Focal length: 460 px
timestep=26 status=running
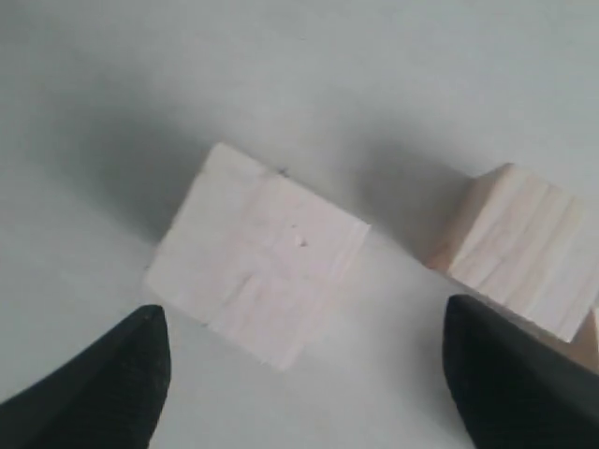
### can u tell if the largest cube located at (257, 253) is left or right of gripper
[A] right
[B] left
B

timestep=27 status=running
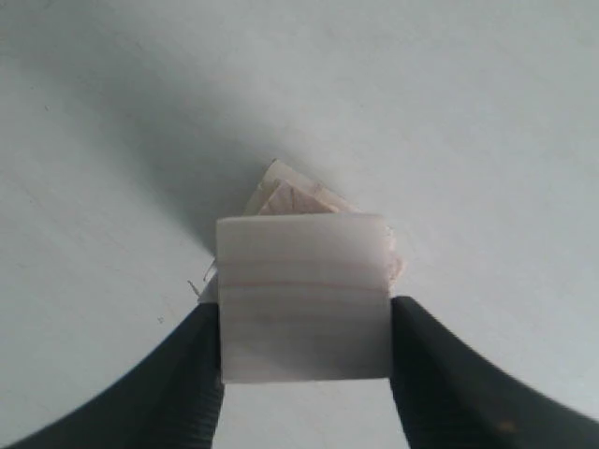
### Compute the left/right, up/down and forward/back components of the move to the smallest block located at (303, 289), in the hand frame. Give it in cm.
Left: 0.0 centimeters; up: 1.6 centimeters; back: 0.3 centimeters

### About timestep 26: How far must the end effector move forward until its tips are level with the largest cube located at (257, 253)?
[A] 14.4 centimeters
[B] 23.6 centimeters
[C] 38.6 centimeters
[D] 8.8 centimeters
D

